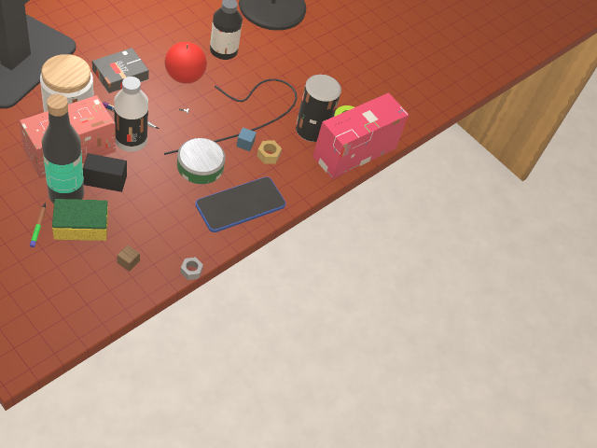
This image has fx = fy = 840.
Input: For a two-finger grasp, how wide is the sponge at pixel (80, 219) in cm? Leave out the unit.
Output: 9
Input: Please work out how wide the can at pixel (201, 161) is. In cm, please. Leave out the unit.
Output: 8
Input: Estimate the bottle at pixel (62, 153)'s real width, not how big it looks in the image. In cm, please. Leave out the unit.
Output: 6
